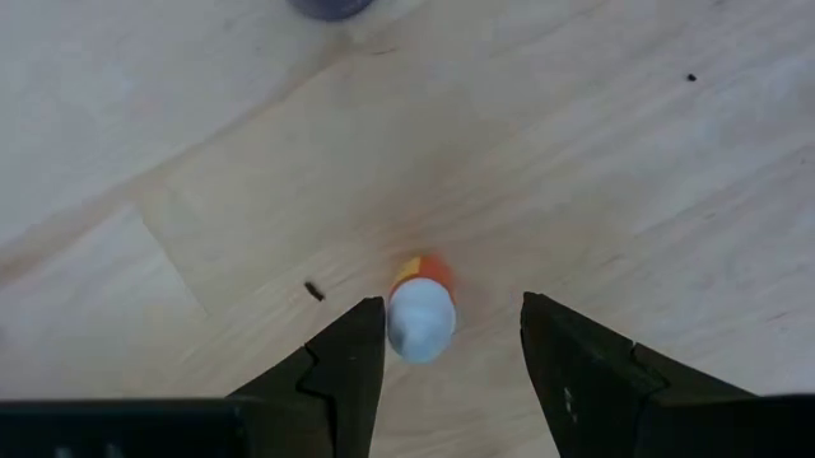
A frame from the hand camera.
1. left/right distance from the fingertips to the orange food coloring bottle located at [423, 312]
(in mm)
left 7 mm
